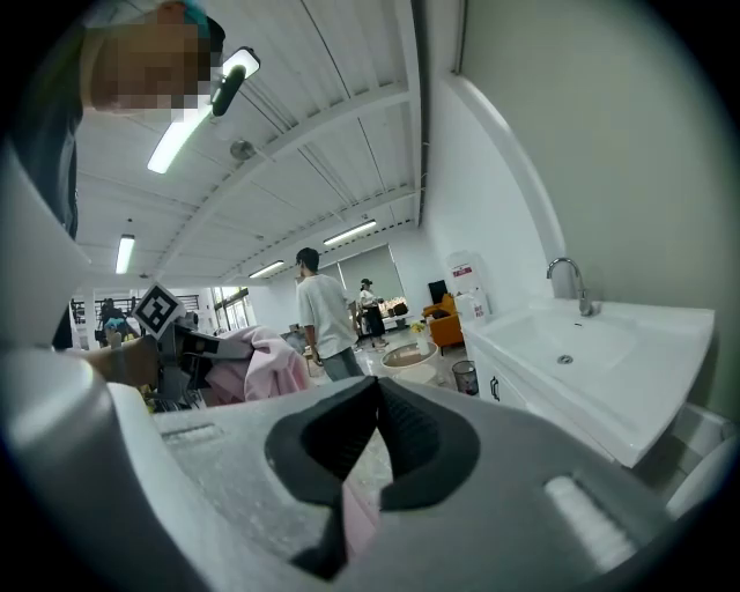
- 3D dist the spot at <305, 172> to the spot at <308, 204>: 0.77 m
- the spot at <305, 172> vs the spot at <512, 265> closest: the spot at <512, 265>
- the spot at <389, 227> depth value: 4.71 m
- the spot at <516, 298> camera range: 1.14 m
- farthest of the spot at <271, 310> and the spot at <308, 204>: the spot at <271, 310>
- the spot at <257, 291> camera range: 4.70 m
